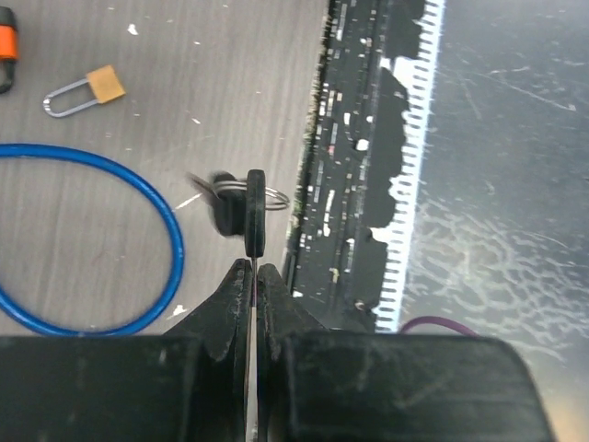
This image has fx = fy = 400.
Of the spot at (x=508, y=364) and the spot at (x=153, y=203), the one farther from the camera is the spot at (x=153, y=203).
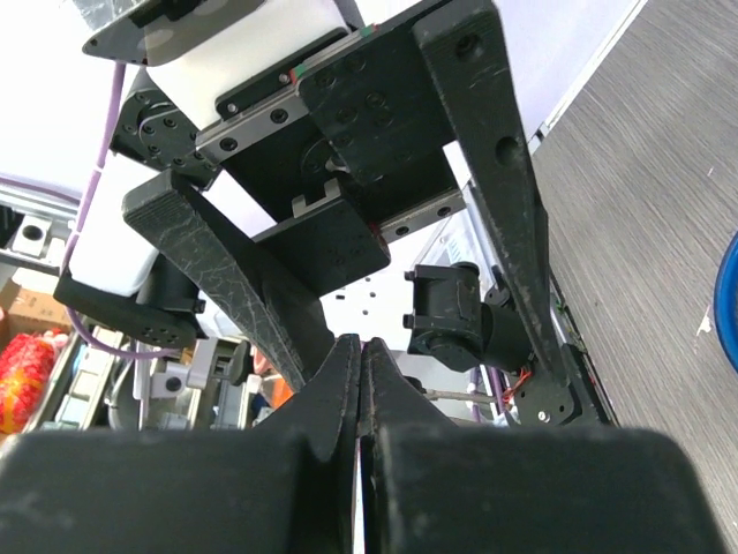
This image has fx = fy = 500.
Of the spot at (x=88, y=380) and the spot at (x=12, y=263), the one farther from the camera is the spot at (x=88, y=380).
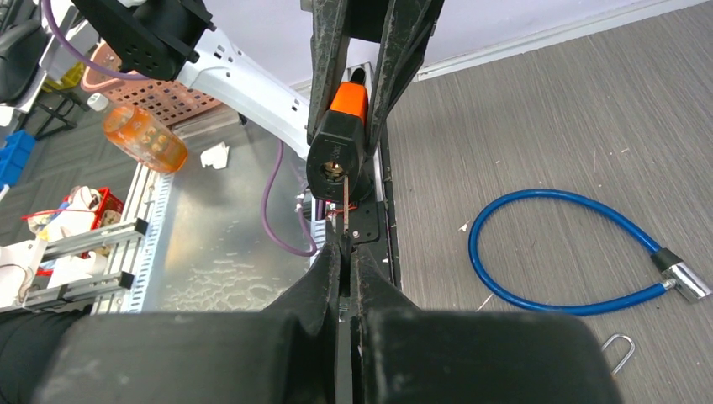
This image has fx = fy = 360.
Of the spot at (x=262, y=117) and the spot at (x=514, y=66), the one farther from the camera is the spot at (x=514, y=66).
